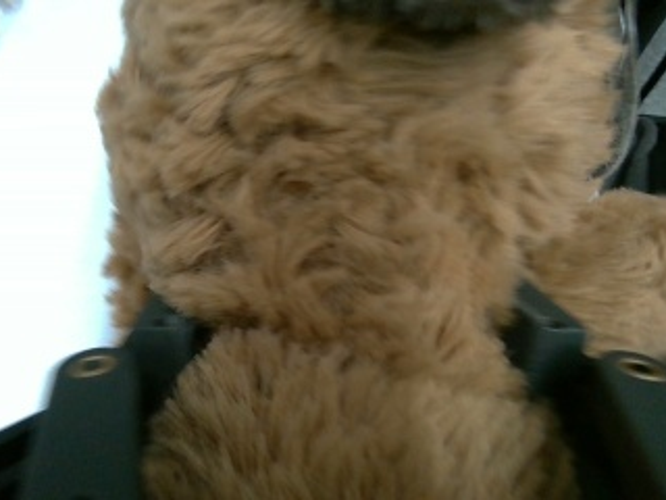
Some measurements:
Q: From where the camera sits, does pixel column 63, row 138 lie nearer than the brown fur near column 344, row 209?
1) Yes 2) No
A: 2) No
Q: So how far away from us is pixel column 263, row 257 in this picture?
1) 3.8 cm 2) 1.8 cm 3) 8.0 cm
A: 3) 8.0 cm
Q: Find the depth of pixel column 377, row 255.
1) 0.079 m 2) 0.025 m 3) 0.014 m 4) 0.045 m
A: 1) 0.079 m
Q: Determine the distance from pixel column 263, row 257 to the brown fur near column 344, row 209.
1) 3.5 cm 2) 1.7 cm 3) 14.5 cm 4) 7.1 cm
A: 2) 1.7 cm
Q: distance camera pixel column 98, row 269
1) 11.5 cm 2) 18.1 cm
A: 2) 18.1 cm
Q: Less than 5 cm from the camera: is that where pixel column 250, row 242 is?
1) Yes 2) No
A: 2) No
